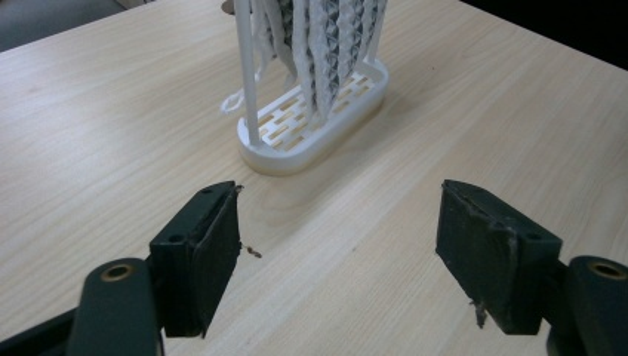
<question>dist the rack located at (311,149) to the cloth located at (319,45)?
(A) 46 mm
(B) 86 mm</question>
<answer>B</answer>
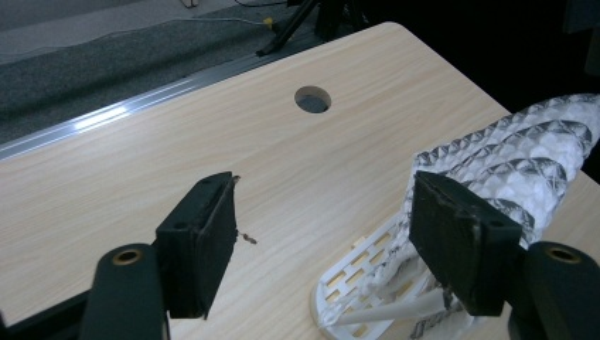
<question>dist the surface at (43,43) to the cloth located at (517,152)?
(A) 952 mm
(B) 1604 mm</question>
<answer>B</answer>
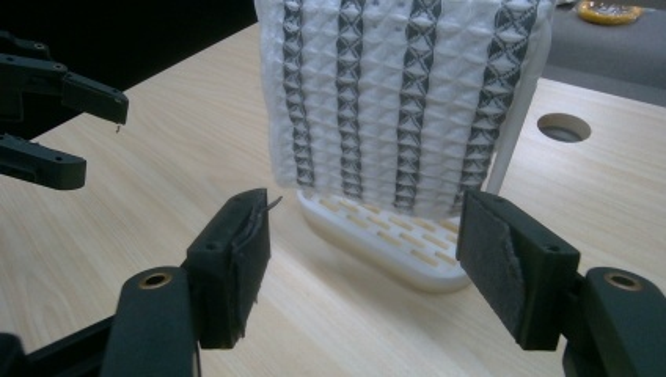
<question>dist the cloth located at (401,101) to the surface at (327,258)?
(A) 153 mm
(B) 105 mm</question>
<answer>A</answer>
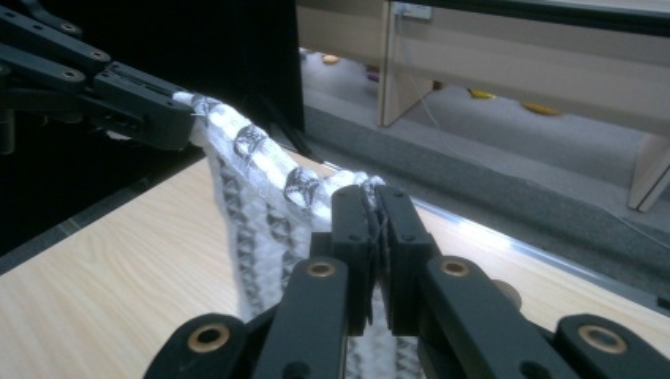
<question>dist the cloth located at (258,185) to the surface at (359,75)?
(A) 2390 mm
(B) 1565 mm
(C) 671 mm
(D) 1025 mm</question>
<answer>A</answer>
